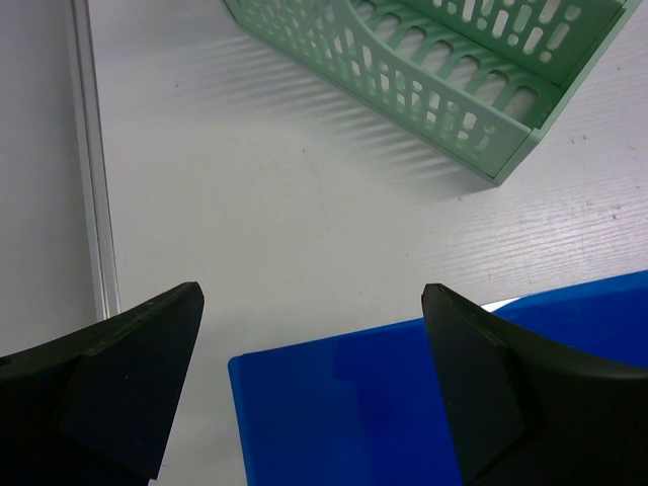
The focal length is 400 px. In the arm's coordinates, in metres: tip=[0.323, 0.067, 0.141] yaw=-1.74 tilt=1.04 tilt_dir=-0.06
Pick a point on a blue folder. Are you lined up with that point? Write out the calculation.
Blue folder: pixel (406, 404)
Going straight down, the gripper lands at: (356, 299)
Offset right in the image ~ 0.033 m
Offset up in the image ~ -0.071 m
Image right, in the arm's axes = (cos(yaw), sin(yaw)) = (cos(-1.74), sin(-1.74)) = (-0.168, -0.986)
Image up, in the arm's axes = (-sin(yaw), cos(yaw)) = (0.986, -0.168)
Move = offset right * image right + offset up * image up = 0.033 * (-0.168, -0.986) + (-0.071) * (0.986, -0.168) = (-0.076, -0.021) m
Target = tip + move = (0.323, 0.067) + (-0.076, -0.021) = (0.247, 0.046) m
Distance to move = sqrt((-0.076)**2 + (-0.021)**2) = 0.079 m
Lined up (within 0.02 m)? 0.079 >= 0.02, so no
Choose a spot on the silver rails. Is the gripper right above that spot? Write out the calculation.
Silver rails: pixel (90, 152)
Going straight down, the gripper lands at: (356, 299)
Offset right in the image ~ -0.239 m
Offset up in the image ~ 0.132 m
Image right, in the arm's axes = (cos(yaw), sin(yaw)) = (cos(-1.74), sin(-1.74)) = (-0.168, -0.986)
Image up, in the arm's axes = (-sin(yaw), cos(yaw)) = (0.986, -0.168)
Move = offset right * image right + offset up * image up = -0.239 * (-0.168, -0.986) + 0.132 * (0.986, -0.168) = (0.170, 0.213) m
Target = tip + move = (0.323, 0.067) + (0.170, 0.213) = (0.493, 0.280) m
Distance to move = sqrt(0.170**2 + 0.213**2) = 0.273 m
Lined up (within 0.02 m)? 0.273 >= 0.02, so no
